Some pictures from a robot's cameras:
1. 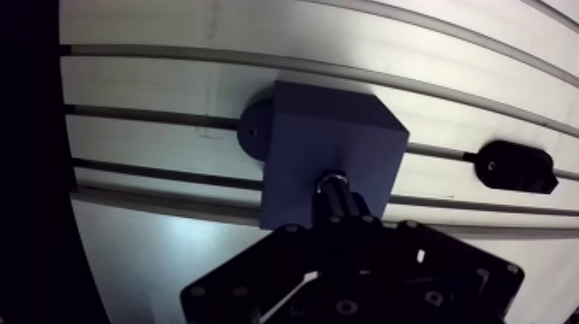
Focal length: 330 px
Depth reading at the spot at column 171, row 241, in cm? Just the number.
27.8
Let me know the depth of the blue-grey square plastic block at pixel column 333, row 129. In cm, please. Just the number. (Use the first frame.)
16.9
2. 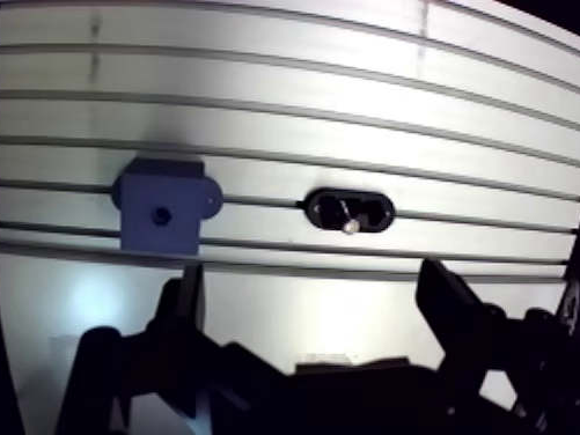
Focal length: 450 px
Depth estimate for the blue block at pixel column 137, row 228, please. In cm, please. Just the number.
39.1
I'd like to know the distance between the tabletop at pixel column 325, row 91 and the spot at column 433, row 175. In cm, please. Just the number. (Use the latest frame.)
16.5
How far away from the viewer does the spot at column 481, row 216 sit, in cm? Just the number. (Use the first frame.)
28.7
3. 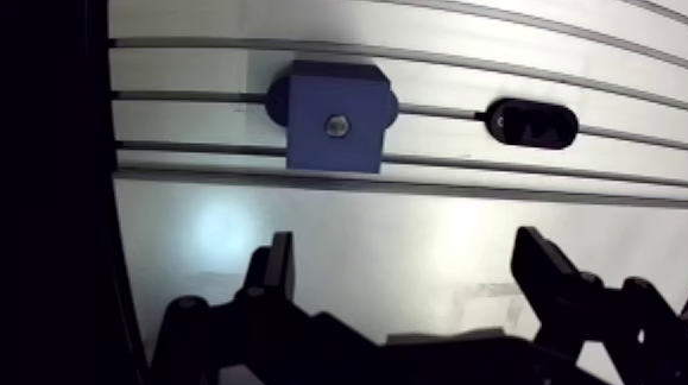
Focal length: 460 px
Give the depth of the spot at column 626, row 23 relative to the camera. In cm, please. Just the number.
38.5
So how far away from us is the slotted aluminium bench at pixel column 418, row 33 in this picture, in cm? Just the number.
38.2
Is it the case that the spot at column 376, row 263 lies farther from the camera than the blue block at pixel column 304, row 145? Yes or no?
yes
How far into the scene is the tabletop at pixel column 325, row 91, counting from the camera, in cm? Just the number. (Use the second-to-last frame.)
45.2
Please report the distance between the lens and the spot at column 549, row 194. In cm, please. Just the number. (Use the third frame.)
46.2
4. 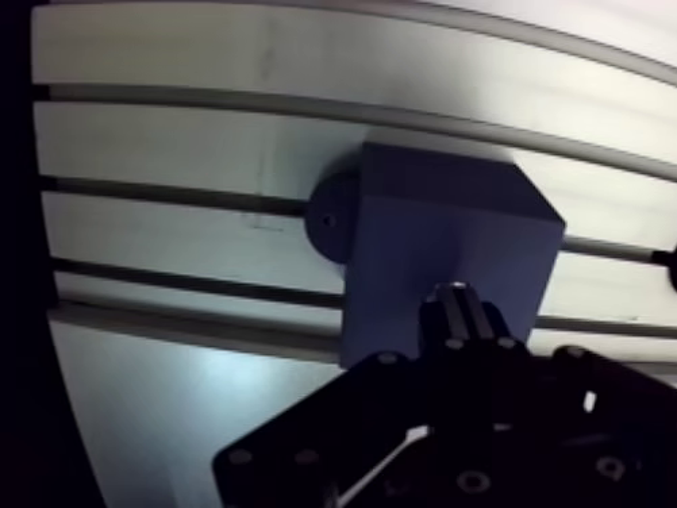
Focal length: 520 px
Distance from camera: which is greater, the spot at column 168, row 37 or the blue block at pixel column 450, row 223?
spot at column 168, row 37
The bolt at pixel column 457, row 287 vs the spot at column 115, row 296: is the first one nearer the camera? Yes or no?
yes
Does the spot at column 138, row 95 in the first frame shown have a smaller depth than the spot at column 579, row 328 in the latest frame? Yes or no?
yes
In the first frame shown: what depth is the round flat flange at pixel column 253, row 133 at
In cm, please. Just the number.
23.4
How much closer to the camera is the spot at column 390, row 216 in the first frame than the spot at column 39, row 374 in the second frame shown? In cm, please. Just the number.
20.2
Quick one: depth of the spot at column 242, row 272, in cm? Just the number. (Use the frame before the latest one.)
46.1
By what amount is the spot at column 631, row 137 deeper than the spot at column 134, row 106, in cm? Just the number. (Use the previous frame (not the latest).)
6.0
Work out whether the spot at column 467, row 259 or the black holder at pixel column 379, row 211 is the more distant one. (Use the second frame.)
spot at column 467, row 259
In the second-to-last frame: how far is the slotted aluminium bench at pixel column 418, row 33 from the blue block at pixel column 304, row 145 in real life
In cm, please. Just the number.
14.6
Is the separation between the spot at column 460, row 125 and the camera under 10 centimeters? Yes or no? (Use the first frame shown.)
no
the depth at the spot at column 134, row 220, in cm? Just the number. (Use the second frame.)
38.9
